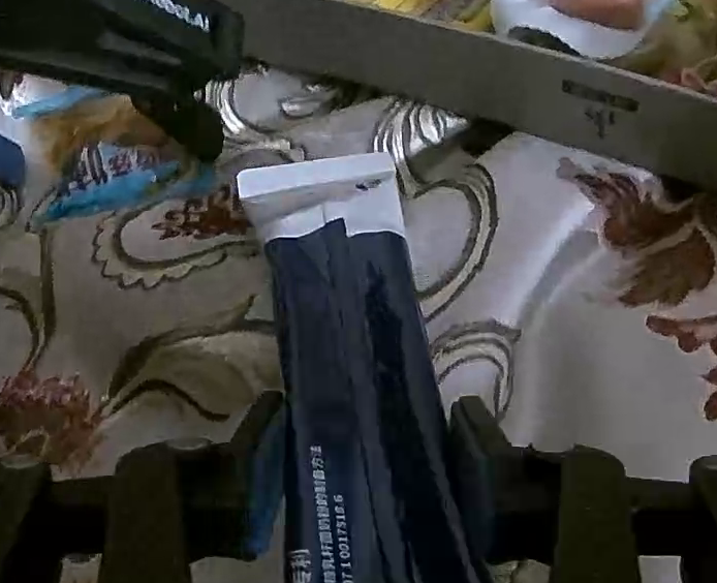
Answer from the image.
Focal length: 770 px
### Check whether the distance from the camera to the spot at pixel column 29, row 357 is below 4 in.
No

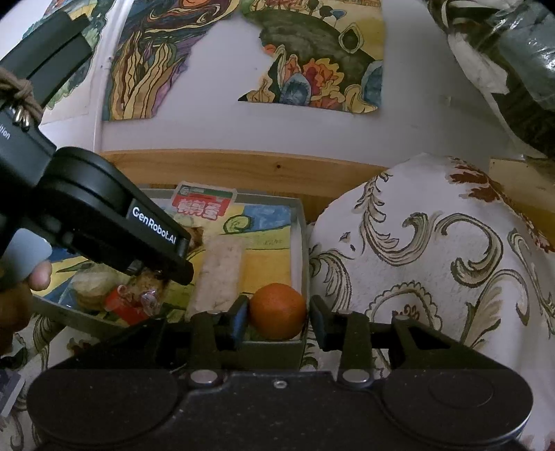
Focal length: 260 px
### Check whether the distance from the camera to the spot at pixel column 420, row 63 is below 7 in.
No

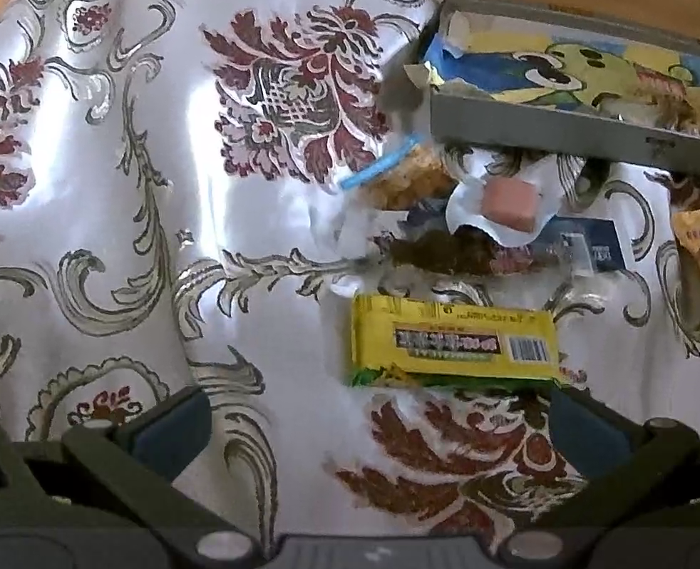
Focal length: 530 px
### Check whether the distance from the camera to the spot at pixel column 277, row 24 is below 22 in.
Yes

